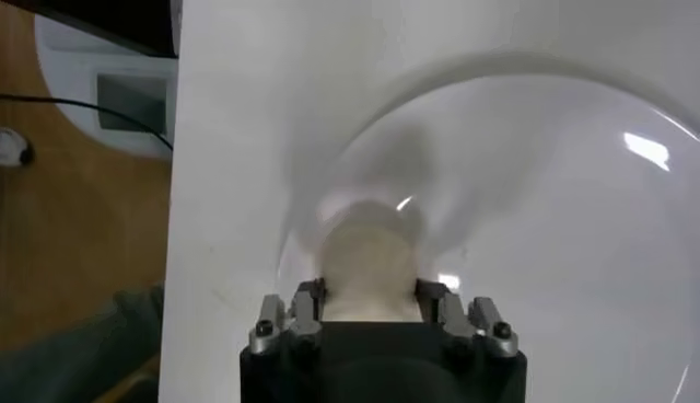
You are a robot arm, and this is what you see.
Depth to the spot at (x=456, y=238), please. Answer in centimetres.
25.0 cm
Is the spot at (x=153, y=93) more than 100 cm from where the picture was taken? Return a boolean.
False
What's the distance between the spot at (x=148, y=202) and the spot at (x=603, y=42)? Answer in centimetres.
116.6 cm
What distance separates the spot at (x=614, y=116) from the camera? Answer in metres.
0.225 m
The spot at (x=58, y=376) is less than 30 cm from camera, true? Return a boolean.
False
